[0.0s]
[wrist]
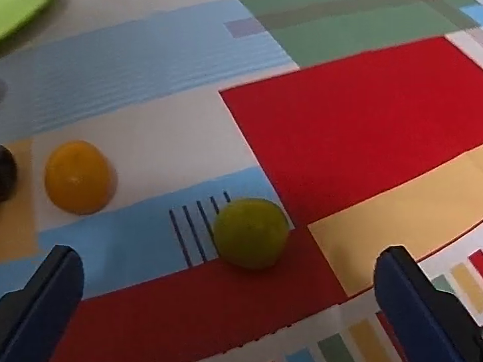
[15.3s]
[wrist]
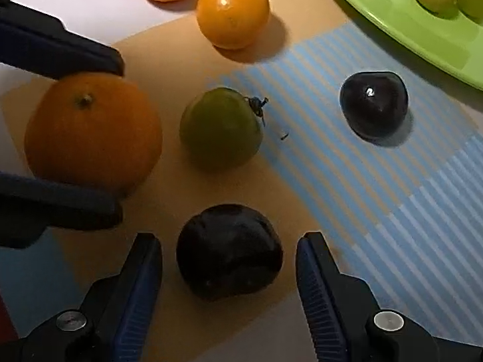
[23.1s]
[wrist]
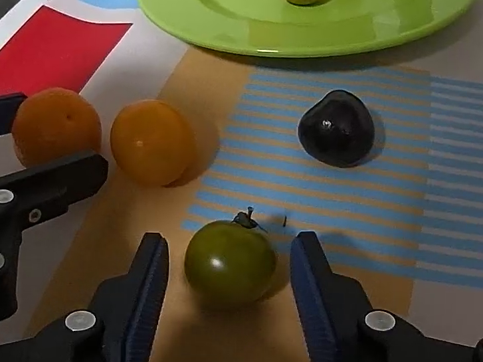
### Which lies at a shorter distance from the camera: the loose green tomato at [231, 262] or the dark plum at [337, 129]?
the loose green tomato

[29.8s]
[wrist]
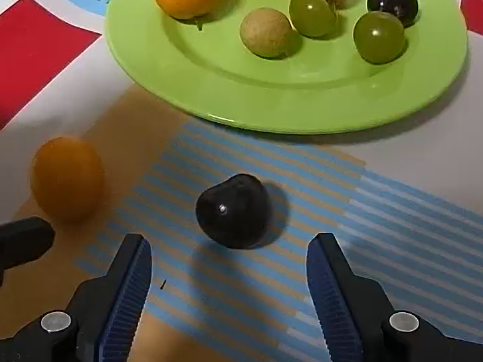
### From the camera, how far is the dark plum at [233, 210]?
about 14.1 cm

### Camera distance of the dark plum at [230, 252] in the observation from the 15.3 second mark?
about 10.6 cm

